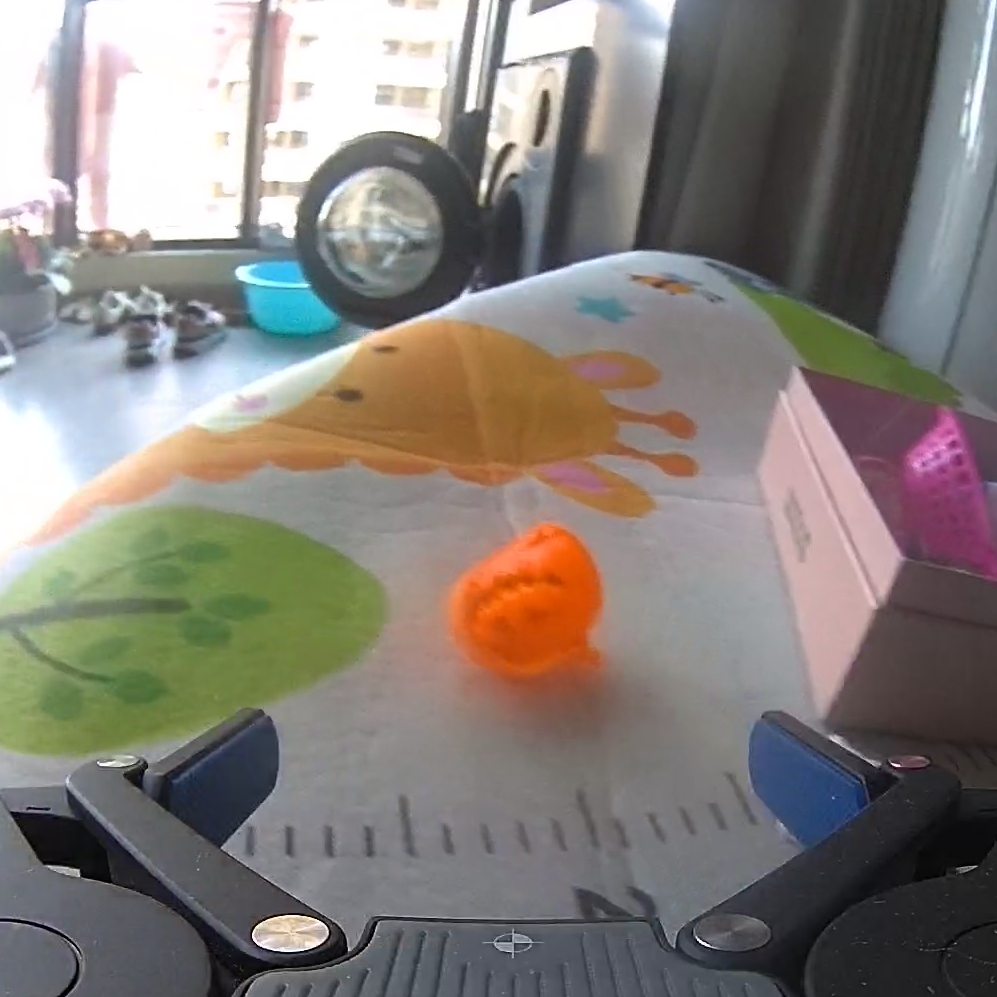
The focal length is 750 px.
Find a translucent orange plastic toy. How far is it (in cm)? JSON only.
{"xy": [527, 608], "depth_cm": 23.7}
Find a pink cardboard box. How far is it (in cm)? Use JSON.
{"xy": [916, 649], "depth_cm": 21.3}
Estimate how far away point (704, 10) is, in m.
0.705
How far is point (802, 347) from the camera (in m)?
0.547
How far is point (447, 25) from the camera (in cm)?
202.2
